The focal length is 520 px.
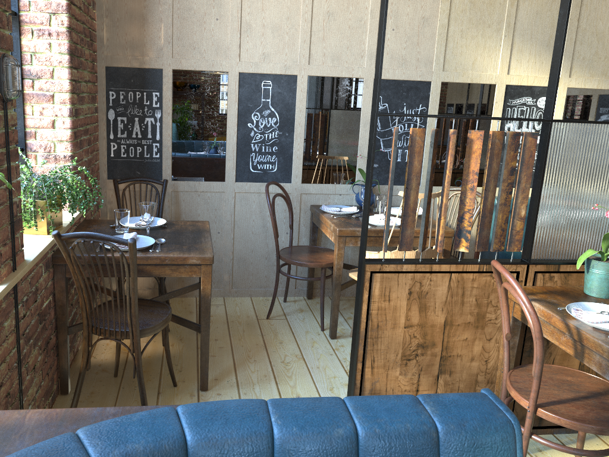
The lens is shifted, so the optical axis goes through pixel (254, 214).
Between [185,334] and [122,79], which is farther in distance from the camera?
[122,79]

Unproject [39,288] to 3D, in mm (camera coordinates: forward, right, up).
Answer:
(2231, -915, -312)

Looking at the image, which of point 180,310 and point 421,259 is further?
point 180,310

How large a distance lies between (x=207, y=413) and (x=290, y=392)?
5.65 ft

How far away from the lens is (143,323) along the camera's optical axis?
238 centimetres

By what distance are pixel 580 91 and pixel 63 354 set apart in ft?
13.1

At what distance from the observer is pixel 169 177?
12.2 ft

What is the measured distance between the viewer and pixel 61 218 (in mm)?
2546

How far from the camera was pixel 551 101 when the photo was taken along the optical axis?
6.85ft

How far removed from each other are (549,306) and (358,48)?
2.30 meters

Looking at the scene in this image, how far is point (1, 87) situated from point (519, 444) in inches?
69.4

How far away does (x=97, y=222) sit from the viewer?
10.1 ft

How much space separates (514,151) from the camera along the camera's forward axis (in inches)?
83.5

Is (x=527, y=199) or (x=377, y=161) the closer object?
(x=527, y=199)

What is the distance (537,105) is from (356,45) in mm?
1473

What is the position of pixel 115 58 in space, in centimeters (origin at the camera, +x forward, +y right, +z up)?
(351, -93, 105)

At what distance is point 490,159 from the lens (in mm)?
2113

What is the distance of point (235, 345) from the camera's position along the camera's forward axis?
3.19 metres

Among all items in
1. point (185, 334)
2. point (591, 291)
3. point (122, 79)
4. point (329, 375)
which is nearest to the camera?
point (591, 291)

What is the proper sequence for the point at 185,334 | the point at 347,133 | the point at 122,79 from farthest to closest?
the point at 347,133 > the point at 122,79 > the point at 185,334

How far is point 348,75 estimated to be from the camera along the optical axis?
371 centimetres

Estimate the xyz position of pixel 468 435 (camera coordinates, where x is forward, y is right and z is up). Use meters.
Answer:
(1.07, 0.44, -0.45)

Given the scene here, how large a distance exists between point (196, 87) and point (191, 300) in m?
1.53
